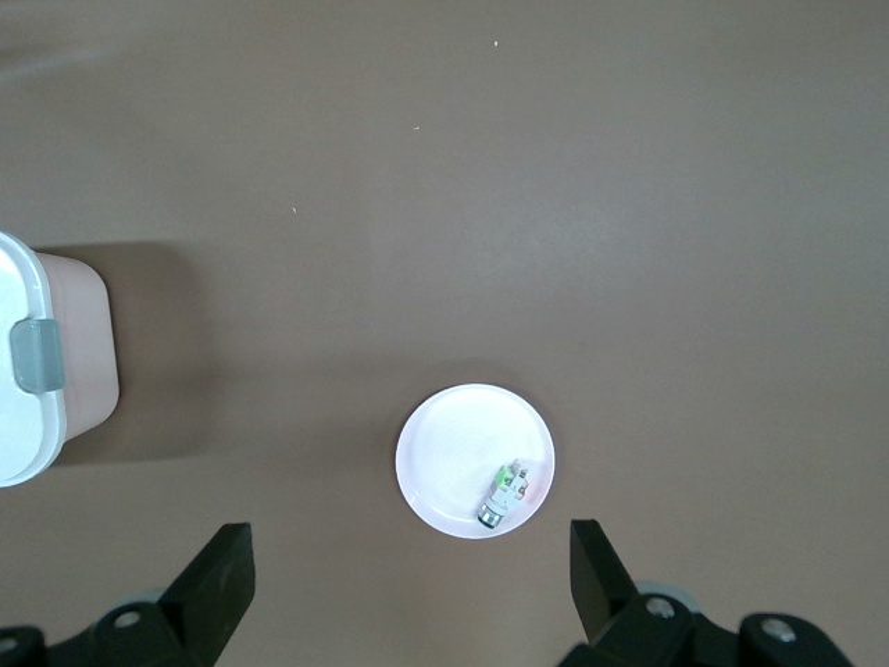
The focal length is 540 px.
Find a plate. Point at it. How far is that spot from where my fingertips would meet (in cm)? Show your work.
Where the fingertips would meet: at (412, 531), depth ≈ 16.4 cm
Plate: at (467, 431), depth ≈ 63.1 cm
Forward = object depth − fingertip depth = 63.1 − 16.4 = 46.7 cm
Right of the fingertips ≈ 3.4 cm
Down from the fingertips ≈ 5.2 cm
Total distance = √(forward² + right² + down²) = √(46.7² + 3.4² + 5.2²) = 47.1 cm
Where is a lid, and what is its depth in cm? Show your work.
Location: (32, 375)
Edge pixels: (32, 252), (32, 475)
Size in the image = 475 − 252 = 223 px
Real size ≈ 20.4 cm
Distance = focal length × real size ÷ size in the image = 540 × 20.4 ÷ 223 = 49.4 cm
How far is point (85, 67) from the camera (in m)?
0.600
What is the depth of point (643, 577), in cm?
65.3
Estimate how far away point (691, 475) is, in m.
0.641
